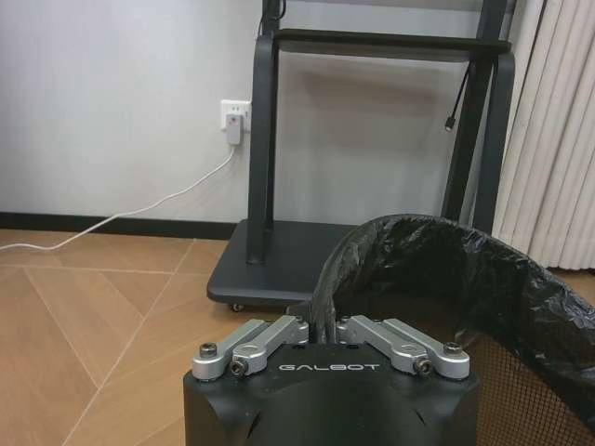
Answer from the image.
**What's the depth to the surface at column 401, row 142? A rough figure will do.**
approximately 1.09 m

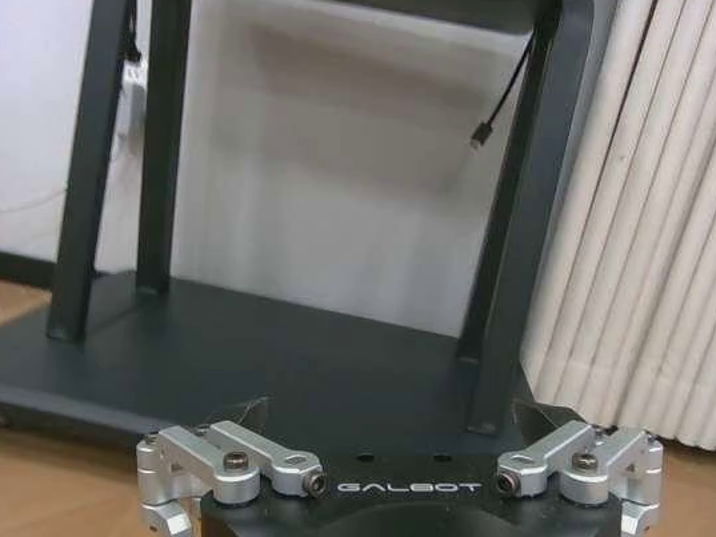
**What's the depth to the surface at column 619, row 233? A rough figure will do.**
approximately 0.72 m

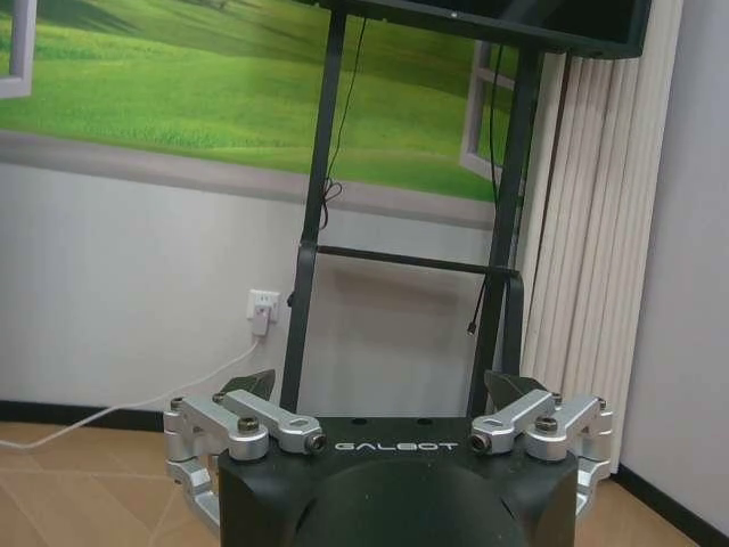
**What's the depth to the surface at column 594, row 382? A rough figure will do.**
approximately 1.27 m

